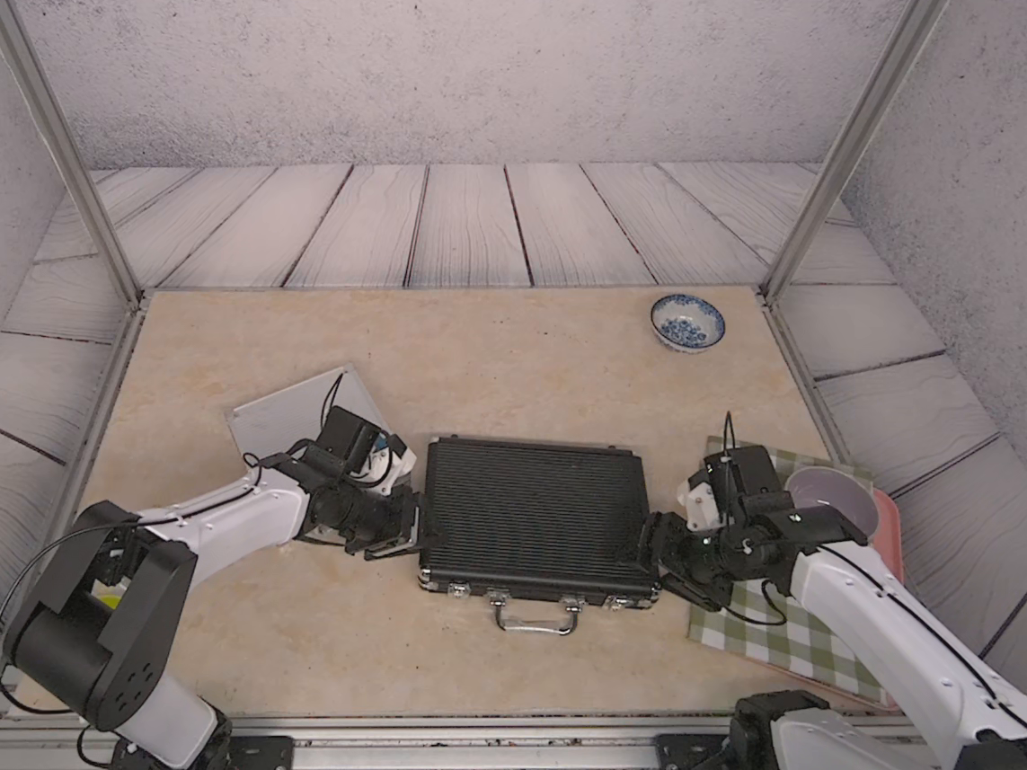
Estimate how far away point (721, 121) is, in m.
1.023
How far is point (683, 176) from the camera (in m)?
1.094
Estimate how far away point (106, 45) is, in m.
0.928
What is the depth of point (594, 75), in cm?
96.9
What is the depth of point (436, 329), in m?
1.185
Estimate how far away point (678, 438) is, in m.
1.030
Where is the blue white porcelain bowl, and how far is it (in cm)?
(690, 324), 115.7 cm
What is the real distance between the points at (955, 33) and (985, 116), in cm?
12.3
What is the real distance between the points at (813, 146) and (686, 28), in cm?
30.7
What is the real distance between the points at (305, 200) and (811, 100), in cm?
78.1
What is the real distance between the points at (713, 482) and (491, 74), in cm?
62.1
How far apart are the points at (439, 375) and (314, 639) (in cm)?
44.9
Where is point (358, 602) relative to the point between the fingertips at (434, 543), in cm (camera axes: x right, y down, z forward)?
-9.8, 8.3, 2.2
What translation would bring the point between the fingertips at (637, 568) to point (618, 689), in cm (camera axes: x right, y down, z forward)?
-3.1, 13.5, -2.8
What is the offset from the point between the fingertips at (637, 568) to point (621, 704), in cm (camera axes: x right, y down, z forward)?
-3.3, 14.5, -4.3
